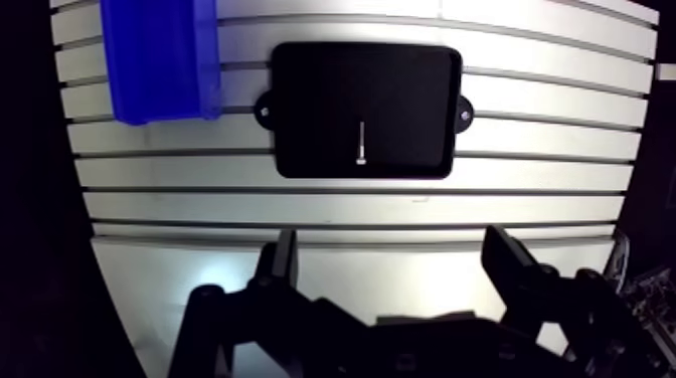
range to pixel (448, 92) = 15.7 inches
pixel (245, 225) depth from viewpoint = 19.3 inches
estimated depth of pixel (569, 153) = 16.8 inches
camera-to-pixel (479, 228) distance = 19.0 inches
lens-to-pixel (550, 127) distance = 16.3 inches
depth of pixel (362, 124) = 16.2 inches
